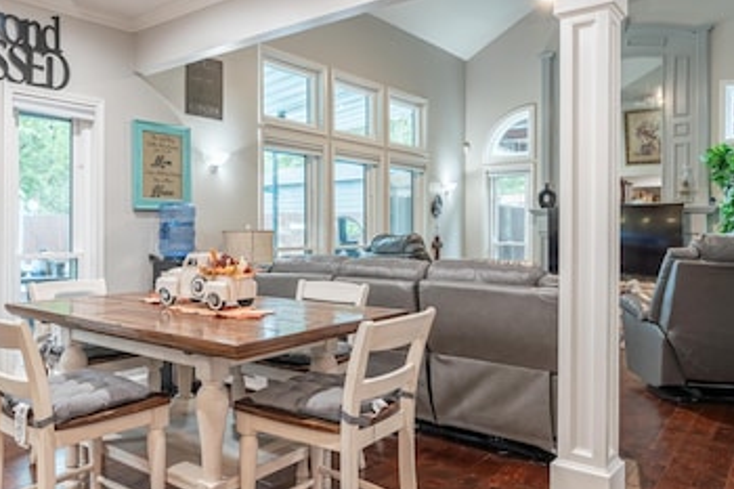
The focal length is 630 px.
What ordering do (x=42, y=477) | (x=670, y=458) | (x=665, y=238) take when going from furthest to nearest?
1. (x=665, y=238)
2. (x=670, y=458)
3. (x=42, y=477)

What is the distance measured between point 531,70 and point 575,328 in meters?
7.71

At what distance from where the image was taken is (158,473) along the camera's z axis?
2.16m

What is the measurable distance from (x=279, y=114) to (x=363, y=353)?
4.69 metres

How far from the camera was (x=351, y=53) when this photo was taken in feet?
23.6

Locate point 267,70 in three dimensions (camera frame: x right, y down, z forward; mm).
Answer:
(-981, -1678, 5977)

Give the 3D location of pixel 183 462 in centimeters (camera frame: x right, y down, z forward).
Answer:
(-71, 84, 234)

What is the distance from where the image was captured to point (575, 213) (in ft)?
8.19

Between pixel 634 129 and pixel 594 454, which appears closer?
pixel 594 454

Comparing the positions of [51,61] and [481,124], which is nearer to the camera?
[51,61]

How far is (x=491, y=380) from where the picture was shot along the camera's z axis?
336cm

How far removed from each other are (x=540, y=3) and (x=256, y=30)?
531cm

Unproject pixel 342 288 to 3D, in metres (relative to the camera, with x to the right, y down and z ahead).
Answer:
(-0.12, 0.20, 2.89)

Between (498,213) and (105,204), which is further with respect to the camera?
(498,213)

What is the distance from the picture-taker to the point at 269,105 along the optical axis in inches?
237

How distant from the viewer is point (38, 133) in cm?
382

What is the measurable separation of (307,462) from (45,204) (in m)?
2.51

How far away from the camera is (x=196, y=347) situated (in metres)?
1.83

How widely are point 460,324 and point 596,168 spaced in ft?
4.01

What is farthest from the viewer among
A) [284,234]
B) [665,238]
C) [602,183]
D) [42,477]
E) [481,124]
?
[481,124]

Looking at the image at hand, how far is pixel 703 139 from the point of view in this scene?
8.34m

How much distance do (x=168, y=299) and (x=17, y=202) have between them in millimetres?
1728

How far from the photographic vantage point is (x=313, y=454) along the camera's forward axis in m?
2.45
